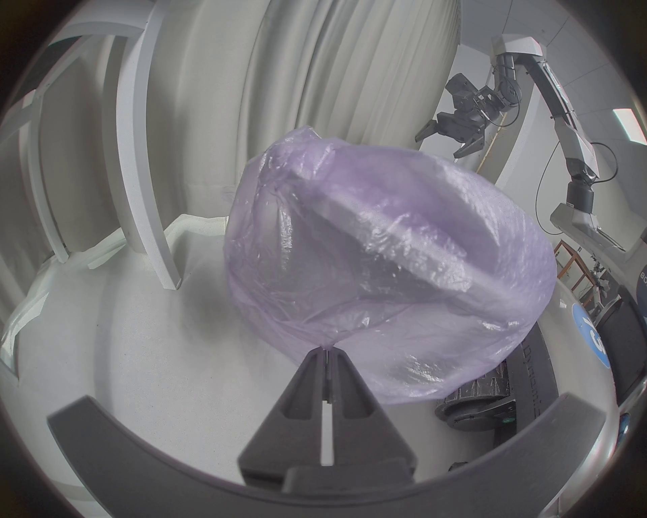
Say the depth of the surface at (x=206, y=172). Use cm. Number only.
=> 32
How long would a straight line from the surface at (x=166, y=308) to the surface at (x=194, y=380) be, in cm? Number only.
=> 13
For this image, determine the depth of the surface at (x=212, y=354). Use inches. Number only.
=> 8
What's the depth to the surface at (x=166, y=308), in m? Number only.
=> 0.22
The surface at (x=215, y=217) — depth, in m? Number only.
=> 0.38
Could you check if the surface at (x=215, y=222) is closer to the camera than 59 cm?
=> yes
